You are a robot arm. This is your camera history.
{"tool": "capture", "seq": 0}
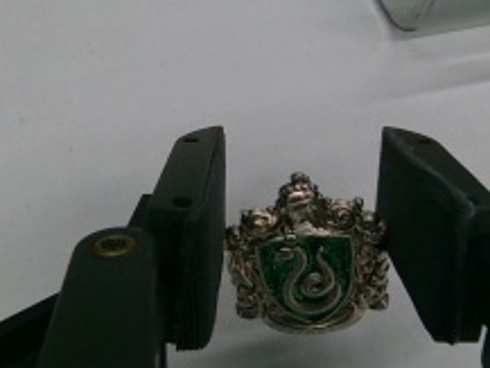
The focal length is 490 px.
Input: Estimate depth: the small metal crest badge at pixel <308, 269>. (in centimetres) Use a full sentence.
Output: The small metal crest badge at pixel <308, 269> sits 9.8 cm from the camera.
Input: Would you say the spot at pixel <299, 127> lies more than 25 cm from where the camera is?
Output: no
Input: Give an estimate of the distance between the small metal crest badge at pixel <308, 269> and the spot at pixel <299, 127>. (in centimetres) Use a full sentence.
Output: Going straight from the small metal crest badge at pixel <308, 269> to the spot at pixel <299, 127> covers 7.1 cm.
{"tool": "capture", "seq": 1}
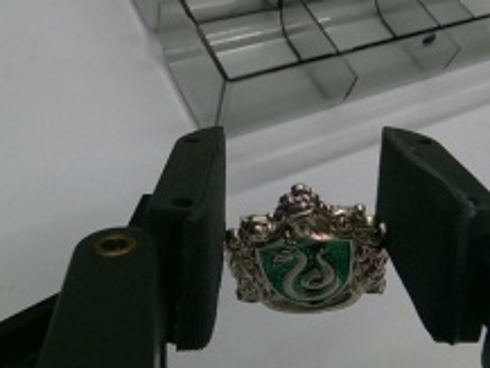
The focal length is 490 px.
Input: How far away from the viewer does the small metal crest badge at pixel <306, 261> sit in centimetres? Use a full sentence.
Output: The small metal crest badge at pixel <306, 261> is at a depth of 9.9 cm.
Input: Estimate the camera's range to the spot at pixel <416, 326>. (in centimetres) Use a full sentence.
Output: In this image, the depth of the spot at pixel <416, 326> is roughly 17.5 cm.
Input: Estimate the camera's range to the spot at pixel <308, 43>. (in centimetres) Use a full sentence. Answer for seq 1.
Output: The spot at pixel <308, 43> has a depth from the camera of 21.7 cm.
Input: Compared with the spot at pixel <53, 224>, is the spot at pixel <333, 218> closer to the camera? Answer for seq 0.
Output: yes
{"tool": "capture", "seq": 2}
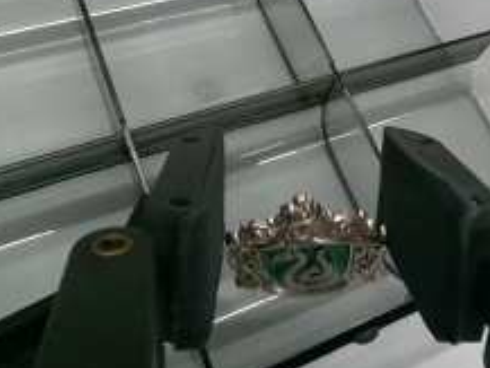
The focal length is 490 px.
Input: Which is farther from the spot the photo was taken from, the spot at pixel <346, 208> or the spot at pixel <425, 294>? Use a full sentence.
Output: When the spot at pixel <346, 208> and the spot at pixel <425, 294> are compared by camera distance, the farther is the spot at pixel <346, 208>.
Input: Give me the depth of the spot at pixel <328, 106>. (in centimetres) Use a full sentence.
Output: The camera is separated from the spot at pixel <328, 106> by 14.6 cm.
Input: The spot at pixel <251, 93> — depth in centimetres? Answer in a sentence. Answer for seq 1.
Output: The camera's distance to the spot at pixel <251, 93> comes out to 17.0 cm.
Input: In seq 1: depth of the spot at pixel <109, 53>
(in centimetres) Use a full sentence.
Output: The spot at pixel <109, 53> appears at a camera distance of 21.4 cm.
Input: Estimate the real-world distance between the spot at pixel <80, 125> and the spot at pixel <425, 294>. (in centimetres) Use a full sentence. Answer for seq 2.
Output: The distance of the spot at pixel <80, 125> from the spot at pixel <425, 294> is about 10.4 cm.
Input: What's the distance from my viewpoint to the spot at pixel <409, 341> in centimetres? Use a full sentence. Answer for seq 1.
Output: Seen from the camera, the spot at pixel <409, 341> lies at a depth of 17.2 cm.
